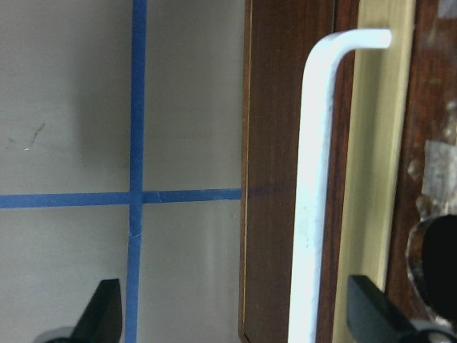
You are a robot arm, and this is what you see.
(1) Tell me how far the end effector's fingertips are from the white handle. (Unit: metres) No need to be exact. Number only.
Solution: 0.10
